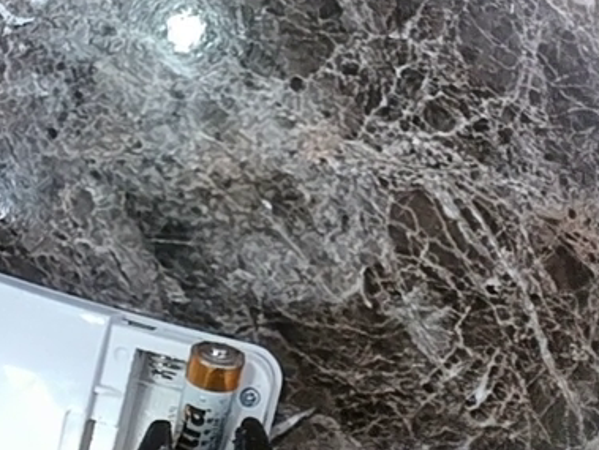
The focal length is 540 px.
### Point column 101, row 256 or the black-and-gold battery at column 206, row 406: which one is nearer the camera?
Of point column 101, row 256 and the black-and-gold battery at column 206, row 406, the one in front from the camera's view is the black-and-gold battery at column 206, row 406.

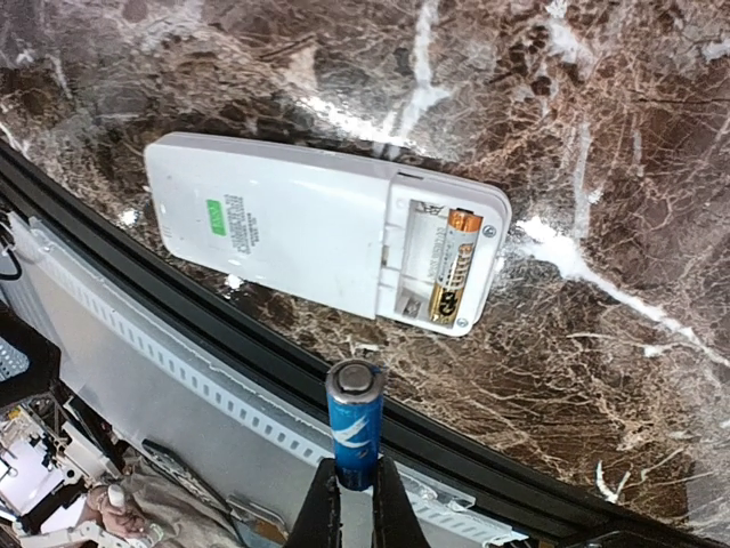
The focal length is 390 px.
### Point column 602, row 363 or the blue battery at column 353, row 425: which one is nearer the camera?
Of point column 602, row 363 and the blue battery at column 353, row 425, the one in front from the camera's view is the blue battery at column 353, row 425.

